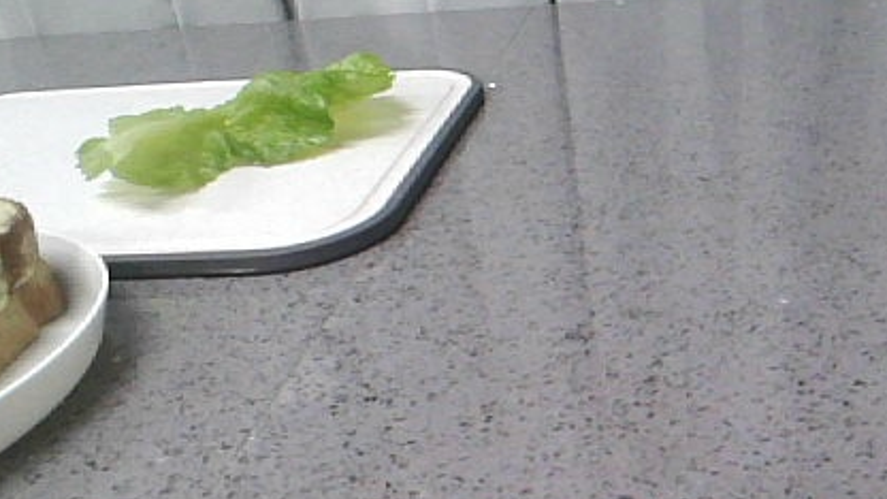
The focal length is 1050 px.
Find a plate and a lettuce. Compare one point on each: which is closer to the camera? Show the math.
Plate: pixel (43, 376), depth ~ 28.7 cm
Lettuce: pixel (284, 116), depth ~ 47.2 cm
Comparison: 28.7 < 47.2
Closer to the camera: plate
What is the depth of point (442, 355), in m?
0.316
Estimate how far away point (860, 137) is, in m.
0.450
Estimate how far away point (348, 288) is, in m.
0.362
